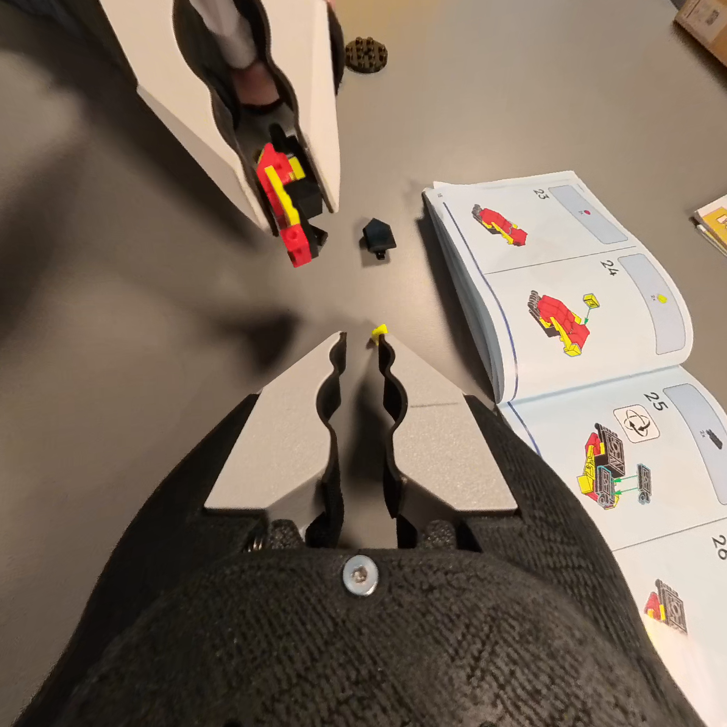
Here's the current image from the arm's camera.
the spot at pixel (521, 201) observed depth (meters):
0.180
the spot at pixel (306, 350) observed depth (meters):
0.155
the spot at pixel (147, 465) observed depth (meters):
0.135
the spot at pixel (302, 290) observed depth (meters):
0.164
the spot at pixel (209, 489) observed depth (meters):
0.068
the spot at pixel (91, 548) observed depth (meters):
0.124
